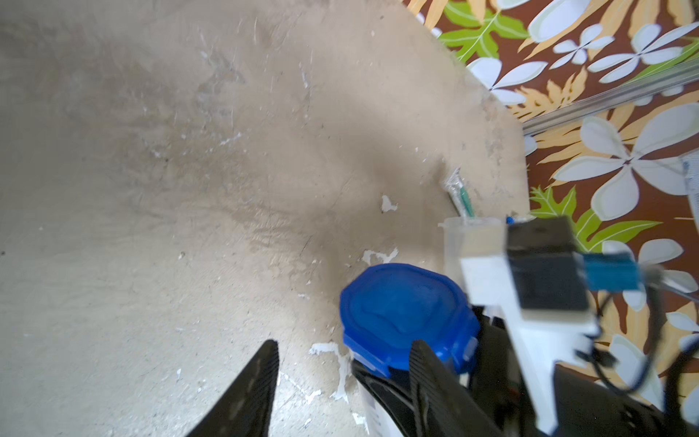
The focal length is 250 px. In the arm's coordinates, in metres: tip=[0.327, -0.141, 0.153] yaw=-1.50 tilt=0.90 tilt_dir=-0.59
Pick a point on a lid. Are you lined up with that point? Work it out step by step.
Lid: pixel (401, 304)
Where the gripper would land if it went straight down: (245, 308)
Gap right in the image: about 0.072 m
Gap up in the image: about 0.009 m
Image right, in the arm's axes = (cos(yaw), sin(yaw)) = (cos(-1.50), sin(-1.50)) = (0.071, -0.997)
Image up, in the arm's axes = (-sin(yaw), cos(yaw)) = (0.997, 0.071)
Move = gap right * image right + gap up * image up = 0.072 * (0.071, -0.997) + 0.009 * (0.997, 0.071) = (0.014, -0.071) m
New position = tip + move = (0.327, -0.141) + (0.014, -0.071) = (0.341, -0.212) m
Length of the move = sqrt(0.014^2 + (-0.071)^2) = 0.072 m
Lined up (within 0.02 m)? 0.072 >= 0.02, so no
